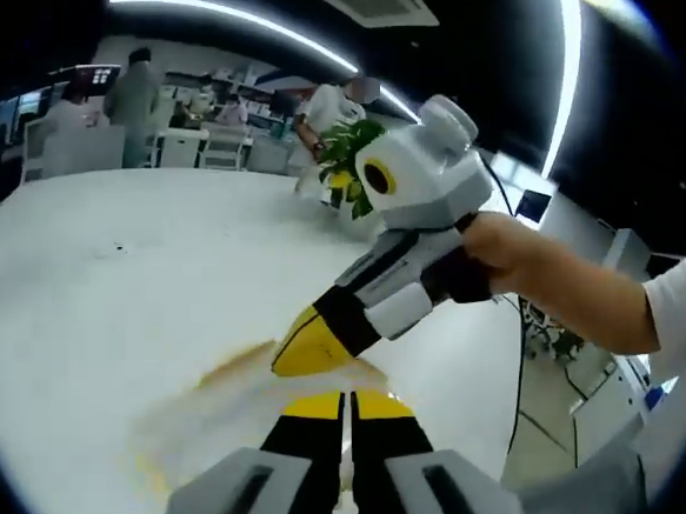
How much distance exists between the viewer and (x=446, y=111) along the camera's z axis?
0.396ft

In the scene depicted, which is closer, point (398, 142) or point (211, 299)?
point (398, 142)

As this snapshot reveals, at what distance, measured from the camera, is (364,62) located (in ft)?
11.61

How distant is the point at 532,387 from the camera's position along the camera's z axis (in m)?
1.53

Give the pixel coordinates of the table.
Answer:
(118, 278)

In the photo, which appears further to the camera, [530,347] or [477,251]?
[530,347]

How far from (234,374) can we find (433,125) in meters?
0.26

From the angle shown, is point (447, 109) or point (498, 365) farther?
point (498, 365)

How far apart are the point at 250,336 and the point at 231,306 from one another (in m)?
0.05

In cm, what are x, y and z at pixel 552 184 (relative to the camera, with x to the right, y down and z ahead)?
(377.1, -142.6, 315.7)

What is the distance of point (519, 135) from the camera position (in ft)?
10.64

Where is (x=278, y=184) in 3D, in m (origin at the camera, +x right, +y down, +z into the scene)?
(-0.267, -0.304, 0.975)

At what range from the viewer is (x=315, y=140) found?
4.111 feet

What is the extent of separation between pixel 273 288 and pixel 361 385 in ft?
0.62

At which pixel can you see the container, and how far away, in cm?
[228, 389], 18.7 cm

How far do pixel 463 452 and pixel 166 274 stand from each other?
440mm

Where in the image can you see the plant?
(351,161)

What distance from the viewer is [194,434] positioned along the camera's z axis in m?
0.13

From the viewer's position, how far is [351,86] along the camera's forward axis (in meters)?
1.22

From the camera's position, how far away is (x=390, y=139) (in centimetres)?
12.8
